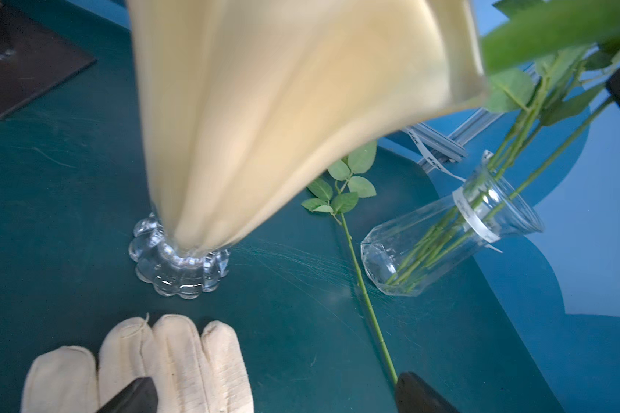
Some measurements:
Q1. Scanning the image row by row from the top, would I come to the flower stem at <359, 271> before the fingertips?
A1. Yes.

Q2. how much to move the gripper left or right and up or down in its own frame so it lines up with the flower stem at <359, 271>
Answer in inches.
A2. Right: 4.4 inches, down: 4.3 inches.

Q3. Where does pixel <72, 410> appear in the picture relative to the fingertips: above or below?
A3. Below.

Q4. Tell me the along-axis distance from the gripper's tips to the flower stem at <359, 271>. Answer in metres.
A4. Around 0.221 metres.

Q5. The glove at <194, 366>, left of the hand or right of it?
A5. Left.

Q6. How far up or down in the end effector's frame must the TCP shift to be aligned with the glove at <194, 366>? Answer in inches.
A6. Down: 3.0 inches.

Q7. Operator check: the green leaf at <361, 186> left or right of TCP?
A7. Right.

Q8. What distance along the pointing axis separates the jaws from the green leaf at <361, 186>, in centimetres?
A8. Around 33.2 centimetres.

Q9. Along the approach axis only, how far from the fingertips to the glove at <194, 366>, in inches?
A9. Around 2.4 inches.

